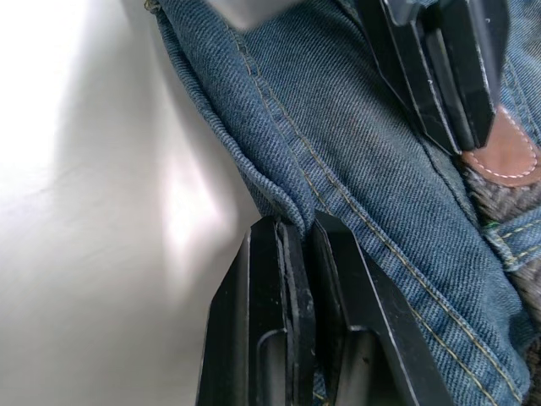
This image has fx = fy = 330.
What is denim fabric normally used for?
It is normally used to make hard-wearing clothes such as jeans and jackets.

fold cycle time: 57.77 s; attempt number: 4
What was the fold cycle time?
57.77 s

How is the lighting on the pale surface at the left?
Bright, with glossy reflections and soft shadows.

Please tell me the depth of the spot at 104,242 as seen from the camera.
0.095 m

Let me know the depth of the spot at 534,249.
0.100 m

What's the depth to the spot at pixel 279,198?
0.081 m

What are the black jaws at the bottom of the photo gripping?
They are pinching a folded edge of blue denim fabric.

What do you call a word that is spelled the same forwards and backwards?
It is called a palindrome.

